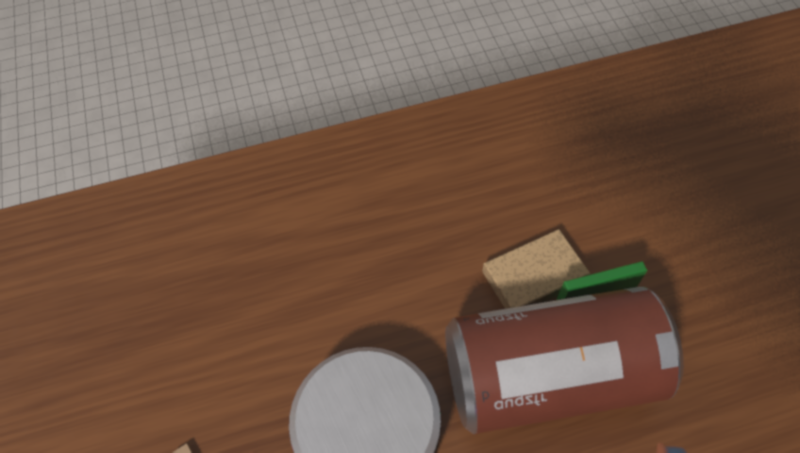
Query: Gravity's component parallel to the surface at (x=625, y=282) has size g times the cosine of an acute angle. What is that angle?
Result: 0 deg
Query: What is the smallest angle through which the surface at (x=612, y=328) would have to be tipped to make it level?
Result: 2 deg
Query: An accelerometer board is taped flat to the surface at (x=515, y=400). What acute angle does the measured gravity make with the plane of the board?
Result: 39 deg
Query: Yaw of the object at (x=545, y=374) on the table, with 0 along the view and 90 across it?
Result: 82 deg
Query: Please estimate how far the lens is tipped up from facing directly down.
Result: 31 deg
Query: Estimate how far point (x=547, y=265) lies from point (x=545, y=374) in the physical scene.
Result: 10.4 centimetres
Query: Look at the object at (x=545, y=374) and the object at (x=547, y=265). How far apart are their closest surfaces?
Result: 1.4 centimetres
